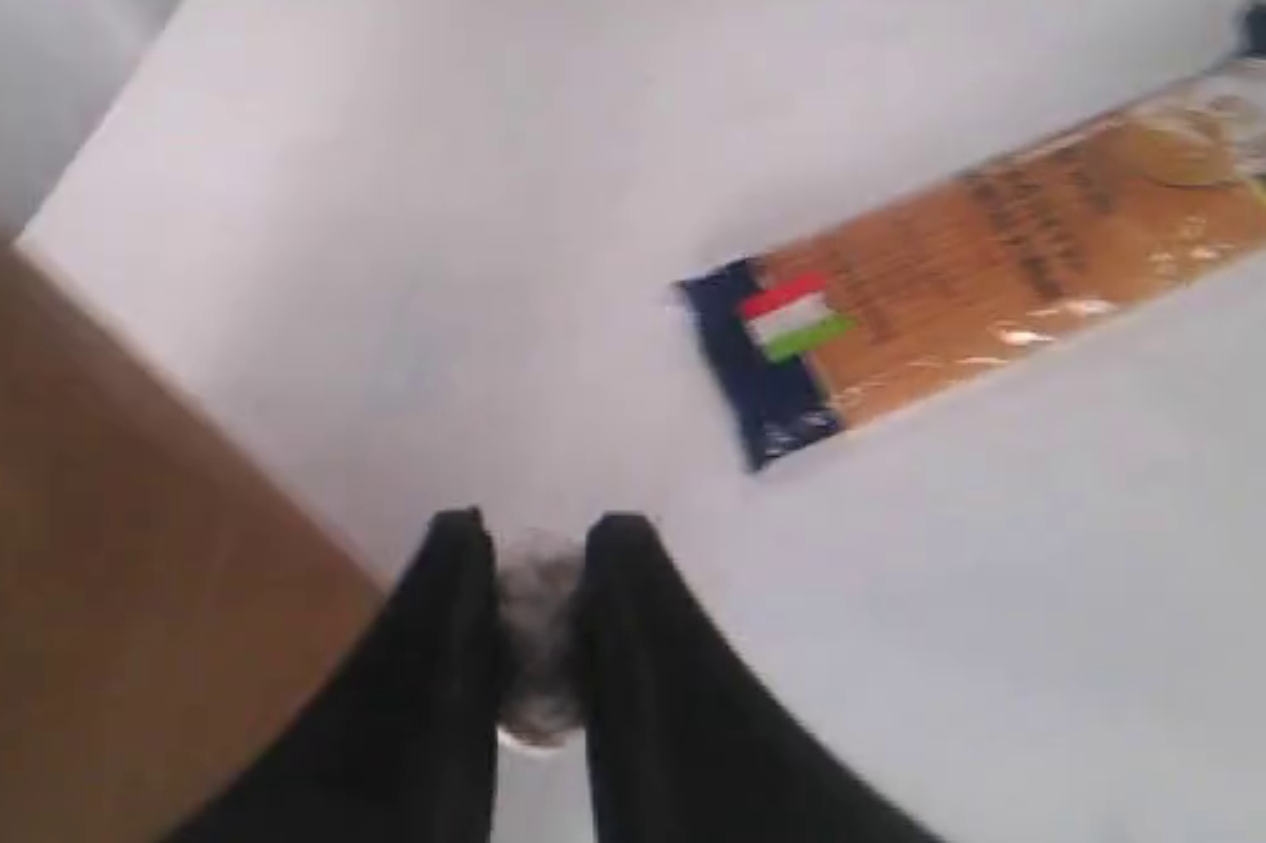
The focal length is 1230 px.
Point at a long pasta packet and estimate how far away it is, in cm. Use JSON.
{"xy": [829, 331], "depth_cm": 48.3}
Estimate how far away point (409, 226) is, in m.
0.643
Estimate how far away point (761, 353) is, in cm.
48.7
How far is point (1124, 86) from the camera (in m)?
0.550
